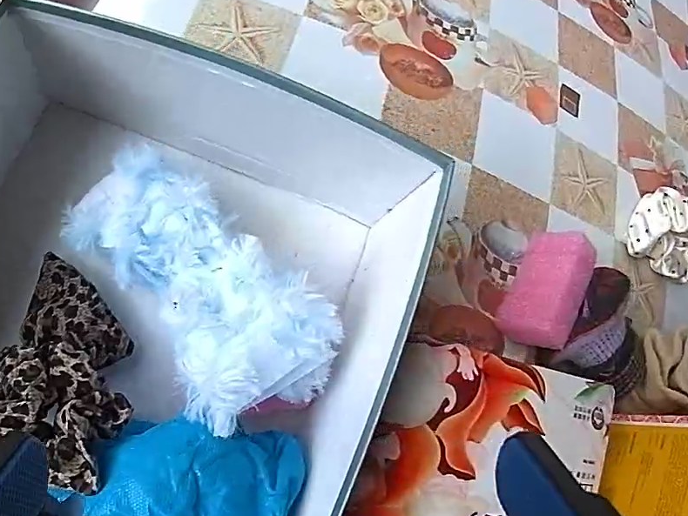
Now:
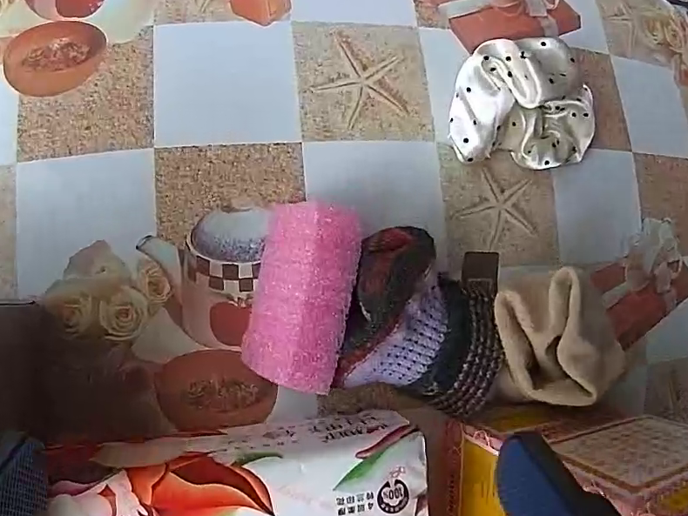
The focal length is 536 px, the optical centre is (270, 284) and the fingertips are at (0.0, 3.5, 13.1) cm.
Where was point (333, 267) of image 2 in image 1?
[583, 273]
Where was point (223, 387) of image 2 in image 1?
[472, 339]
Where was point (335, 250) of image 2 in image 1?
[586, 265]
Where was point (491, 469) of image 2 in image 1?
[629, 434]
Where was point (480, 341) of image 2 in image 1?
[636, 353]
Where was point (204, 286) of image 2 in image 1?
[480, 265]
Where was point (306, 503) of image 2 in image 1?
[560, 401]
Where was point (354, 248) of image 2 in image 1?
[591, 269]
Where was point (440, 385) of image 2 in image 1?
[615, 369]
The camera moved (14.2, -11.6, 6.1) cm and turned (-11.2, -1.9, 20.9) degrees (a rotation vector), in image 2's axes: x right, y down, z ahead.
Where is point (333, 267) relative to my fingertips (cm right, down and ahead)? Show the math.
Match in image 1: (583, 273)
Lens distortion: too large to triangulate
Estimated depth ≈ 19.3 cm
Right of the camera = (x - centre x) × depth / focal length = (333 - 270) × 19.3 / 536 = 2.3 cm
Down from the camera = (y - centre y) × depth / focal length = (267 - 284) × 19.3 / 536 = -0.6 cm
From the fingertips = (right, down, depth) - fingertips = (2.3, -0.6, 19.3) - (0.0, 3.5, 13.1) = (2.3, -4.1, 6.2) cm
If I closed now, would that point be between the fingertips? no
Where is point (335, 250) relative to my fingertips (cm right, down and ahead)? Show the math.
Match in image 1: (586, 265)
Lens distortion: too large to triangulate
Estimated depth ≈ 19.2 cm
Right of the camera = (x - centre x) × depth / focal length = (335 - 270) × 19.2 / 536 = 2.3 cm
Down from the camera = (y - centre y) × depth / focal length = (250 - 284) × 19.2 / 536 = -1.2 cm
From the fingertips = (right, down, depth) - fingertips = (2.3, -1.2, 19.2) - (0.0, 3.5, 13.1) = (2.3, -4.7, 6.1) cm
If I closed now, would that point be between the fingertips? no
